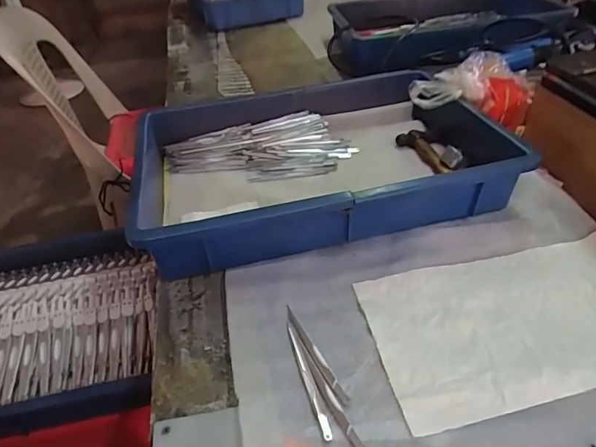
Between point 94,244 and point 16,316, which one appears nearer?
point 16,316

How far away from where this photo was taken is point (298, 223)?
42.4 centimetres

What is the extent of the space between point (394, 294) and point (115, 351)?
351 mm

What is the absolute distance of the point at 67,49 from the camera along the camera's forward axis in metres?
1.19

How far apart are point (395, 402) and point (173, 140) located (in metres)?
0.47

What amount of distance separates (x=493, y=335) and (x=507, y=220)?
164 millimetres

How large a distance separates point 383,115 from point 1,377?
0.62 meters

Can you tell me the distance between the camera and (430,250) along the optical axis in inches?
17.63

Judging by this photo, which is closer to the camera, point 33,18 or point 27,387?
point 27,387

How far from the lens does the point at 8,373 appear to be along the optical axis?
513 millimetres

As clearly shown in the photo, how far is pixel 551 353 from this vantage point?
0.35 meters

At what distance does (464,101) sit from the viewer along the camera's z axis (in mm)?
545

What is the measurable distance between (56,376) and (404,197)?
45.6 centimetres

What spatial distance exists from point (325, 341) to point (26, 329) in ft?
1.30

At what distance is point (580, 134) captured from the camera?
1.597 ft

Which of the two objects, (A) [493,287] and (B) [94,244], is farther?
(B) [94,244]

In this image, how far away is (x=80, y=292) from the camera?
57.7 centimetres

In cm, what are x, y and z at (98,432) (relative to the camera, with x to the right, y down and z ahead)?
(-24.5, 25.6, 52.6)

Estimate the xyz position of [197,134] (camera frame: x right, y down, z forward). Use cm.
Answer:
(-14.8, -13.1, 63.1)

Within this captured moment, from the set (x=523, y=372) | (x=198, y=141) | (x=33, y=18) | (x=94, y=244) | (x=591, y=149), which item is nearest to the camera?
(x=523, y=372)

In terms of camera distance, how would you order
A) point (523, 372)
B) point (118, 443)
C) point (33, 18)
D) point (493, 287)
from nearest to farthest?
point (523, 372)
point (493, 287)
point (118, 443)
point (33, 18)

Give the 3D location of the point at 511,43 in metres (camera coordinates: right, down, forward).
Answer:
(0.359, -0.303, 0.721)

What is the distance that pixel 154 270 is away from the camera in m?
0.59
